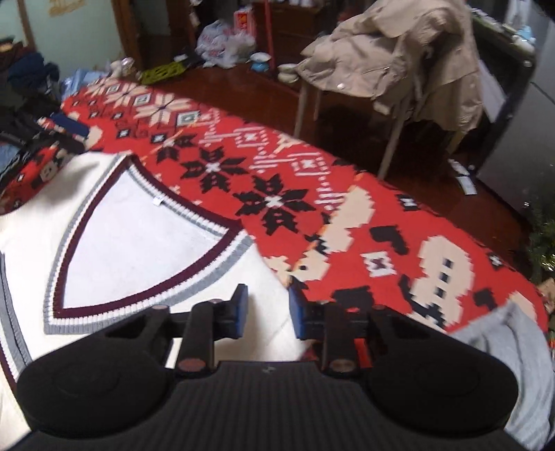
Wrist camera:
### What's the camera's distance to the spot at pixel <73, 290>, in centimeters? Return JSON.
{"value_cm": 18.3}

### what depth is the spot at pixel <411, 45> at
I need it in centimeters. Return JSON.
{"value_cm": 41.9}

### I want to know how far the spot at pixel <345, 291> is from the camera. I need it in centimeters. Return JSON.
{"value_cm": 19.4}

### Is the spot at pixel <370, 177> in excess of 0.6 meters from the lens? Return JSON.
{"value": false}

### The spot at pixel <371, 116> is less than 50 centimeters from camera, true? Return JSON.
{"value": false}

